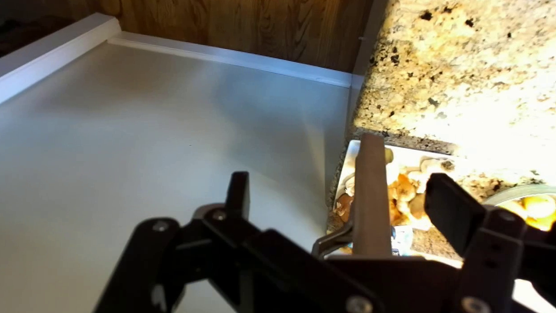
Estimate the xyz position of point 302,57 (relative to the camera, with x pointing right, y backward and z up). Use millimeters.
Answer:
(129, -1727, 519)

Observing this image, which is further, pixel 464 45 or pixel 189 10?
pixel 189 10

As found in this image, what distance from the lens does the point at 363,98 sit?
759 millimetres

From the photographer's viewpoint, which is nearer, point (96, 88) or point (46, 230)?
point (46, 230)

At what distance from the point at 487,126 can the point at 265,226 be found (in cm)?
60.5

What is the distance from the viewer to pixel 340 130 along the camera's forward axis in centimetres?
133.0

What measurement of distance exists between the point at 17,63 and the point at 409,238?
5.275 ft

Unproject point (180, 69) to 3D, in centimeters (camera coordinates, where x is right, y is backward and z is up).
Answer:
(-47.9, -161.4, 42.8)

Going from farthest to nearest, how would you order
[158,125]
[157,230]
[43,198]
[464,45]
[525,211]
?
[158,125]
[43,198]
[525,211]
[464,45]
[157,230]

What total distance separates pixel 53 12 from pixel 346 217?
80.41 inches

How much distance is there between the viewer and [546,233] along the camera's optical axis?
0.382ft

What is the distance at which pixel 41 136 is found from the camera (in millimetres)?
1146

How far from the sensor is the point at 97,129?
3.949ft

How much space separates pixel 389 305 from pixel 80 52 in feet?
6.31

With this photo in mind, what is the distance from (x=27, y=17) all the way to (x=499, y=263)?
8.427 feet

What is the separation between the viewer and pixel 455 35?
63.5cm

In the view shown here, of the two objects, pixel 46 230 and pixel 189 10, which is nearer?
pixel 46 230

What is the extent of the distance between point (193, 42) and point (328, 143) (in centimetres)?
103.7

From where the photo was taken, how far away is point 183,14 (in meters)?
1.72

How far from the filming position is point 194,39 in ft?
5.89

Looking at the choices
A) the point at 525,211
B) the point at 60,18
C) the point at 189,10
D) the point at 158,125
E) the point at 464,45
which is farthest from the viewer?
the point at 60,18

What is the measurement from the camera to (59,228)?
87.6cm

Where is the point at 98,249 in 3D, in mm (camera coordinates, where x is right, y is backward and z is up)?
(-460, -838, -239)
